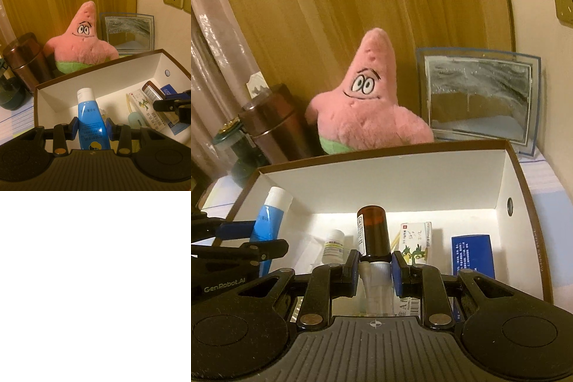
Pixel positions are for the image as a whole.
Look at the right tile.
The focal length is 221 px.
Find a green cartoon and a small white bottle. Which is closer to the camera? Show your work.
Green cartoon: at (415, 243), depth ≈ 25.5 cm
Small white bottle: at (333, 245), depth ≈ 28.6 cm
Compare the depths: 25.5 < 28.6
Answer: green cartoon
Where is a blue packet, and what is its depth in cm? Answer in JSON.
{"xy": [473, 254], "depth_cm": 18.7}
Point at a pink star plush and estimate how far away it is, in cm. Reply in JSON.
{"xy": [367, 117], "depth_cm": 31.1}
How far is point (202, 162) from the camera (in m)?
1.608
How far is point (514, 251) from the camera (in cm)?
18.9
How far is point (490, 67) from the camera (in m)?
0.270
